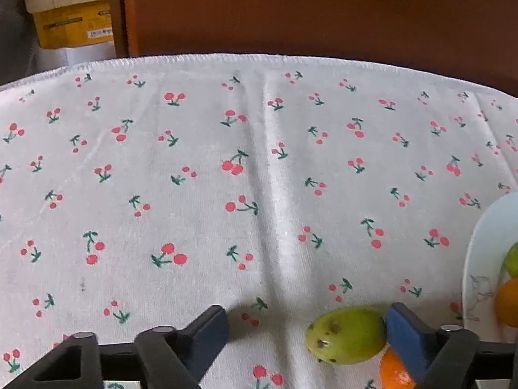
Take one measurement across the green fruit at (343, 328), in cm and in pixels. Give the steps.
True size ≈ 2.6 cm
Opposite edges: (340, 308), (350, 365)
Size in pixels = √((350 − 340)² + (365 − 308)²) = 58 px
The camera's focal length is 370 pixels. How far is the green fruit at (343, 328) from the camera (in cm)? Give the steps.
Depth = focal length × true size ÷ size in pixels = 370 × 2.6 ÷ 58 = 16.6 cm
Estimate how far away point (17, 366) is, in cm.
12.4
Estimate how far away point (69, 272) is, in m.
0.155
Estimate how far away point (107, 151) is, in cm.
19.2
